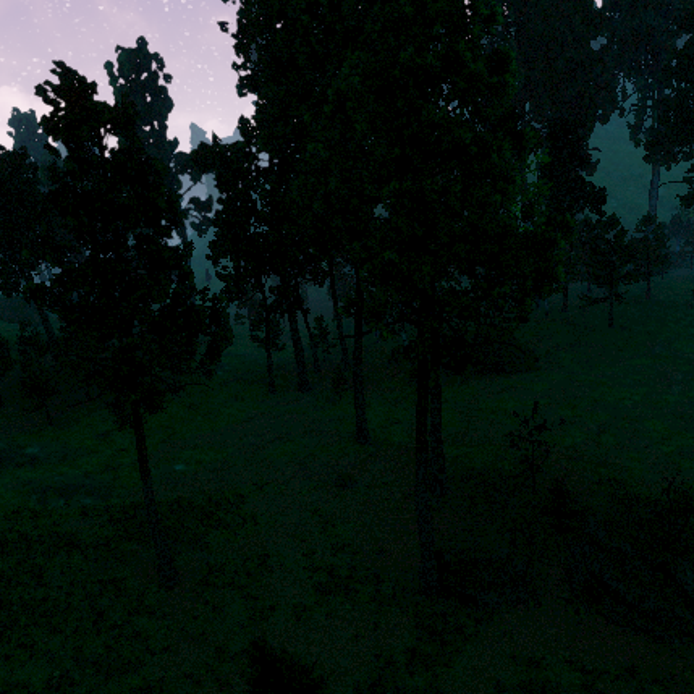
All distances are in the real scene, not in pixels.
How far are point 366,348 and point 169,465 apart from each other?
35.9m

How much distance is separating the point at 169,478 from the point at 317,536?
552 inches

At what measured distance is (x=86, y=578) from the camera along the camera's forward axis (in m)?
27.2

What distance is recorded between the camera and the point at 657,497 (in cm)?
3206

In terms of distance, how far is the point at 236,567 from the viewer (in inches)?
1108

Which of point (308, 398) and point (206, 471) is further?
point (308, 398)

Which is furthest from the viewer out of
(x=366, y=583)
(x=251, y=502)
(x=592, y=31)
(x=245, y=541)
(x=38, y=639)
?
(x=592, y=31)

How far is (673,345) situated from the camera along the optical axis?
59669 millimetres

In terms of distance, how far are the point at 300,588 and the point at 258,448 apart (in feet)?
56.3

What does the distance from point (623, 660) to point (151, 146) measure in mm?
83923

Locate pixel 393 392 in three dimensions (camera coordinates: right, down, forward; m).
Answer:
(5.12, 5.16, 57.42)

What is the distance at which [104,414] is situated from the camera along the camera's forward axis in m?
47.5

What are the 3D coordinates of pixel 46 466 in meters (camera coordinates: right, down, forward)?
(-22.58, 9.05, 38.30)

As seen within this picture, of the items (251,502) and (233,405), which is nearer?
(251,502)

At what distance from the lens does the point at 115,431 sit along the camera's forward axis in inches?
1760

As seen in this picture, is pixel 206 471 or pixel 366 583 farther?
pixel 206 471

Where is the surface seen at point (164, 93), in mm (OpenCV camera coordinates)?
(-27688, -38113, 78482)

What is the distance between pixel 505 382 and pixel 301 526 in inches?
1208

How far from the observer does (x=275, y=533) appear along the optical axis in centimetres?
3188

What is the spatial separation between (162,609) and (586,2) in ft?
275

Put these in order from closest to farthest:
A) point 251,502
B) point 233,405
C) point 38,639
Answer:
point 38,639
point 251,502
point 233,405

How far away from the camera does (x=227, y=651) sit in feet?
76.2

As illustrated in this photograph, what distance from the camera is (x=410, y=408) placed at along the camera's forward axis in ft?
172
